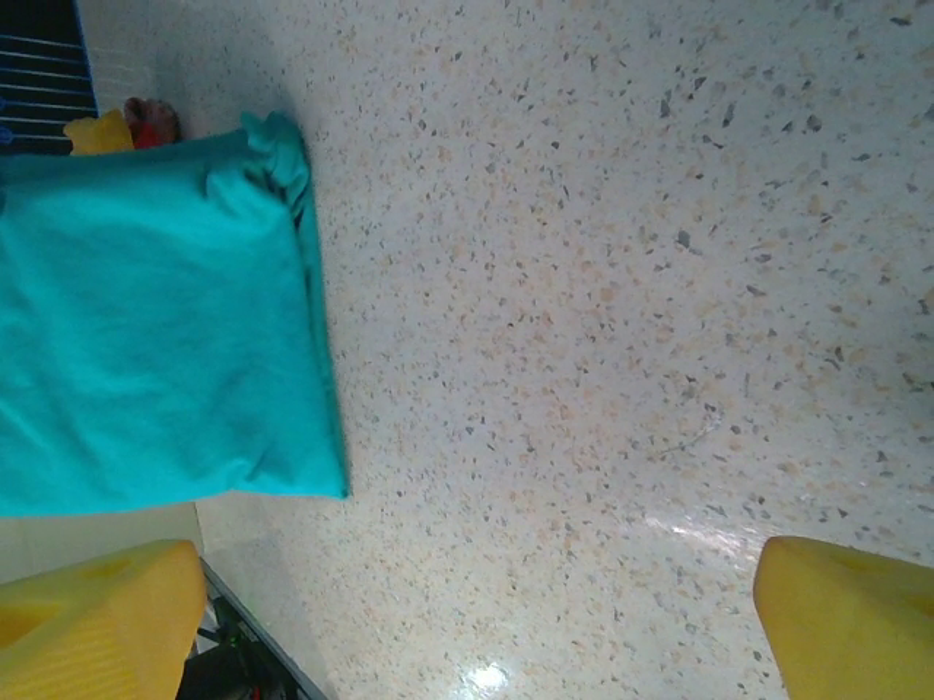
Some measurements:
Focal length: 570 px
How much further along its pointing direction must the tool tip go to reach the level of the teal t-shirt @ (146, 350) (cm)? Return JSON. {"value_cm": 18.6}
